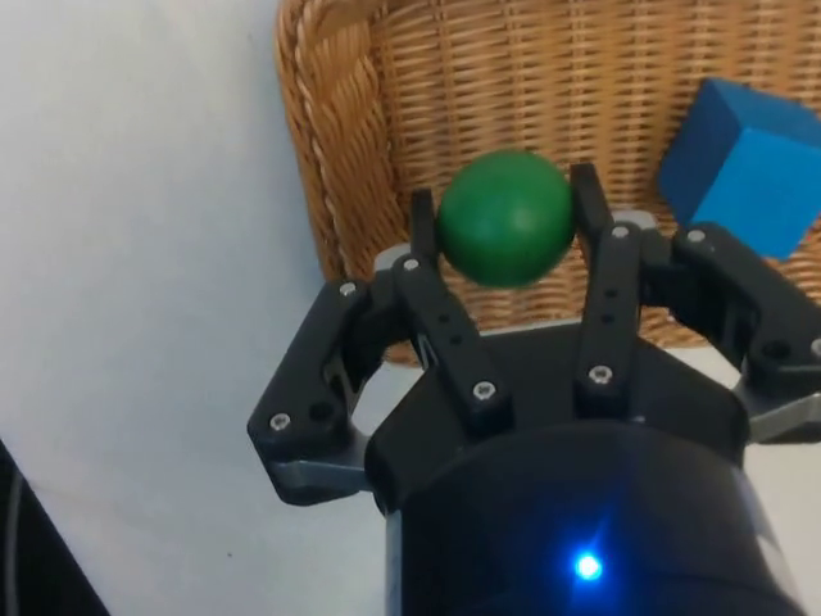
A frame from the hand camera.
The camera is 35 cm above the table.
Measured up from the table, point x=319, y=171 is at 6 cm.
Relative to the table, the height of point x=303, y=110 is 6 cm.
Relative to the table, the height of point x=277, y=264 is 0 cm.
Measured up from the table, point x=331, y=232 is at 6 cm.
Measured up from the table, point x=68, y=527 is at 0 cm.
